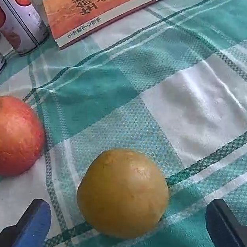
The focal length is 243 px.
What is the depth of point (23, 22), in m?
0.297
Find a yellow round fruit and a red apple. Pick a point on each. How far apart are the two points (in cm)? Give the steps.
Yellow round fruit: pixel (123, 194), depth: about 11.1 cm
Red apple: pixel (6, 140), depth: about 16.8 cm
Difference in the image plane: about 9.3 cm
Depth difference = 16.8 - 11.1 = 5.7 cm
Total distance = sqrt(difference in the image plane^2 + depth difference^2) = sqrt(9.3^2 + 5.7^2) = 10.9 cm
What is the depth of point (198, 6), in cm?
24.3
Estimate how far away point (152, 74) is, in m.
0.204
